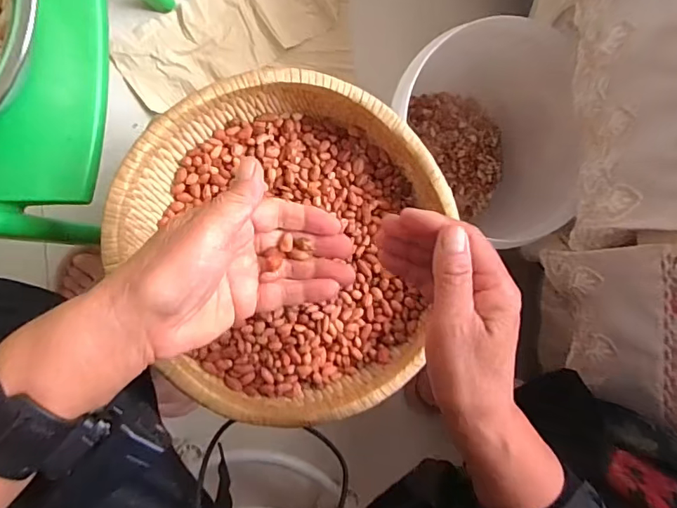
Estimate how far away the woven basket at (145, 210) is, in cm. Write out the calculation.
Endpoints: (278, 67), (278, 428)
Actual size: about 31.8 cm
Size in pixels = 428 - 67 = 361 px
Focal length: about 480 px
Depth = focal length * actual size / size in pixels = 480 * 31.8 / 361 = 42.3 cm
